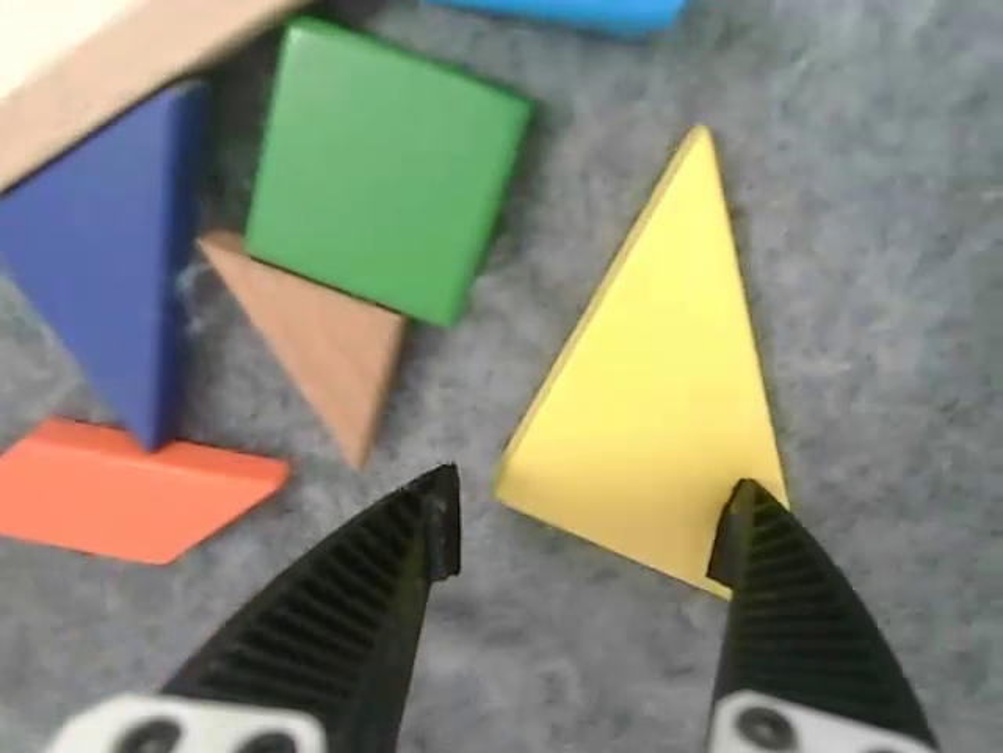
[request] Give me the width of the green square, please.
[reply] 37 mm
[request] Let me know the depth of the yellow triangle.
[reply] 127 mm
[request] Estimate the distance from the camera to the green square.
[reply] 107 mm
